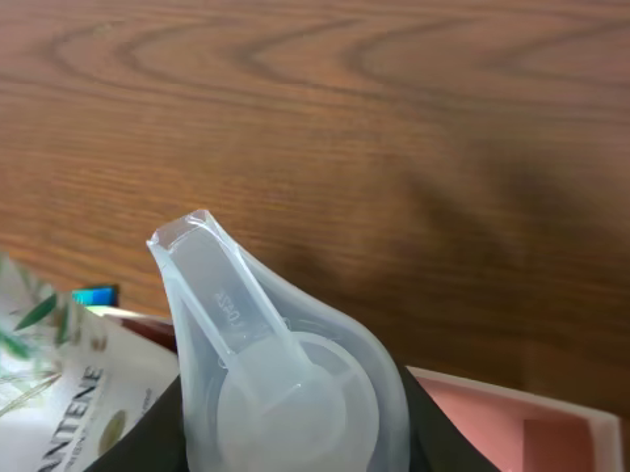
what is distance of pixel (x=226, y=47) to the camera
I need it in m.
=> 0.348 metres
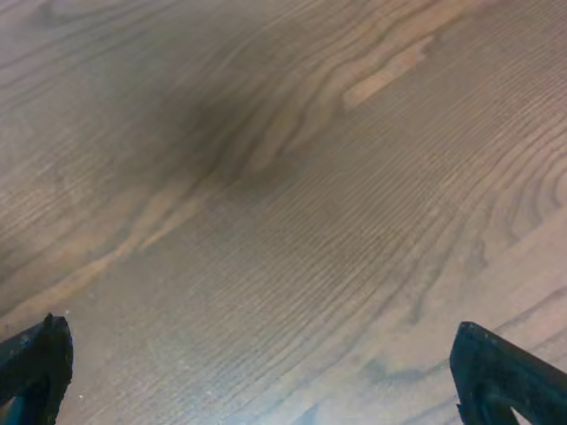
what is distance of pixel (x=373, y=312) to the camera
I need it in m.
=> 0.314 metres
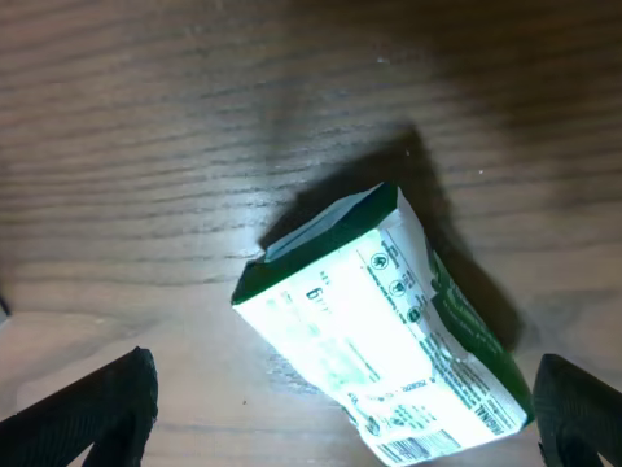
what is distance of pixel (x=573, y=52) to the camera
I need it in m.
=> 0.100 metres
